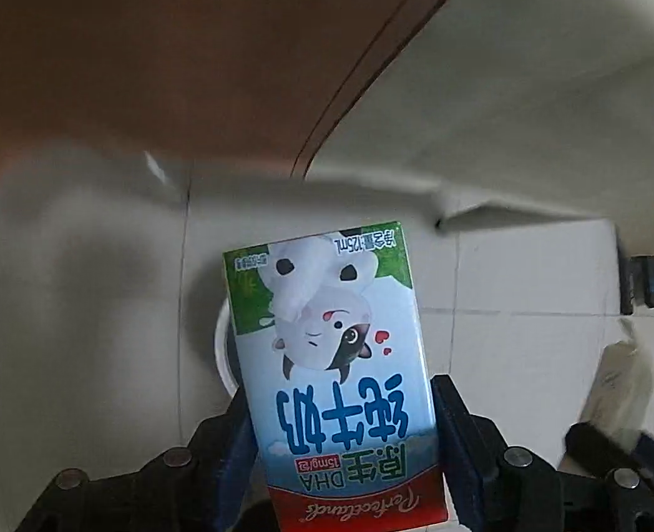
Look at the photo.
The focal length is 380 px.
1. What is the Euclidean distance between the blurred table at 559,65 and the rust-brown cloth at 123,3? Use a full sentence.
The blurred table at 559,65 and the rust-brown cloth at 123,3 sit about 17.0 centimeters from each other.
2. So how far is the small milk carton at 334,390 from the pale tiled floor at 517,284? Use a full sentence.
The small milk carton at 334,390 and the pale tiled floor at 517,284 sit about 94.1 centimeters from each other.
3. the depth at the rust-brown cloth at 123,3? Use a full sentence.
The rust-brown cloth at 123,3 appears at a camera distance of 9.8 centimeters.
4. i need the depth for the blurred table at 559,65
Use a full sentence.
Relative to the camera, the blurred table at 559,65 sits at a depth of 12.1 centimeters.
